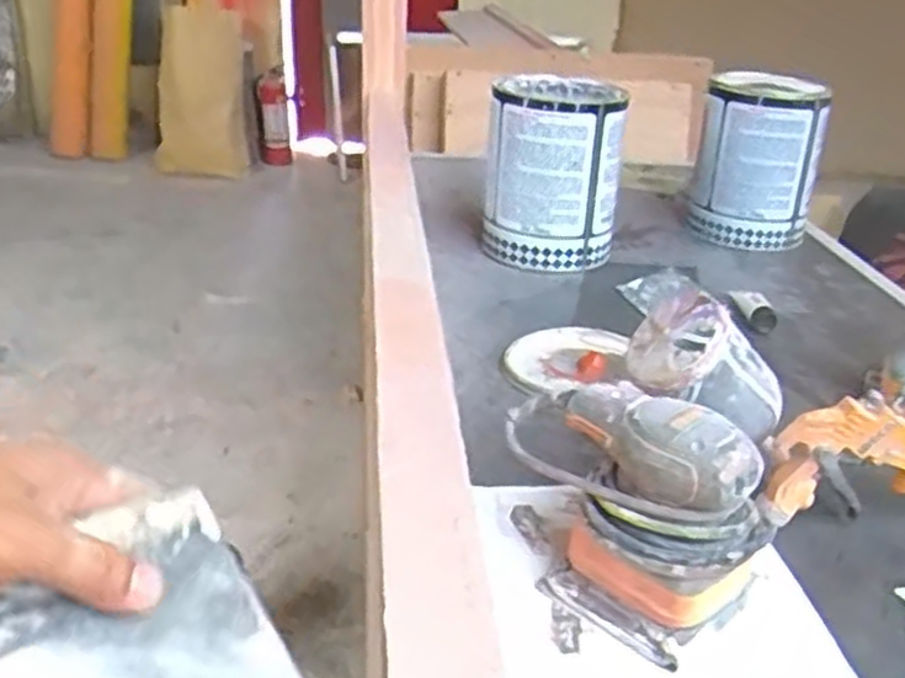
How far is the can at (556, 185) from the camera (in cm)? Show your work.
Edge pixels: (554, 74), (554, 272)
Real size ≈ 24.0 cm
Apparent size = 272 − 74 = 198 px
Focal length ≈ 930 px
Depth = focal length × real size / apparent size = 930 × 24.0 / 198 = 112.7 cm
